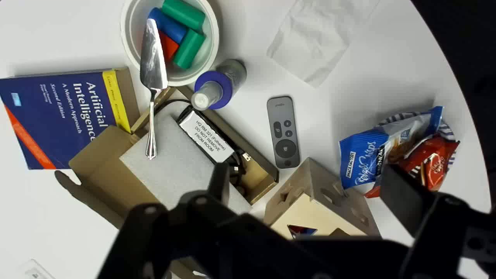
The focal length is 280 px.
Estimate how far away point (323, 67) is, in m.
0.473
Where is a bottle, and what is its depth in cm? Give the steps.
Location: (219, 82)
Edges: (202, 73), (232, 96)
Span in pixels = √((232 - 202)² + (96 - 73)²) = 38 px
True span ≈ 4.8 cm
Distance = focal length · true span / span in pixels = 280 · 4.8 / 38 = 35.4 cm
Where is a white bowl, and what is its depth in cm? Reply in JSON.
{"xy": [135, 28], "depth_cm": 44.7}
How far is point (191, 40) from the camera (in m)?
0.453
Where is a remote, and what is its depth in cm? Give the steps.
Location: (279, 105)
Edges: (271, 134), (296, 131)
Span in pixels = √((296 - 271)² + (134 - 131)²) = 25 px
True span ≈ 4.5 cm
Distance = focal length · true span / span in pixels = 280 · 4.5 / 25 = 50.4 cm
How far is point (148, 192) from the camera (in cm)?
57.0
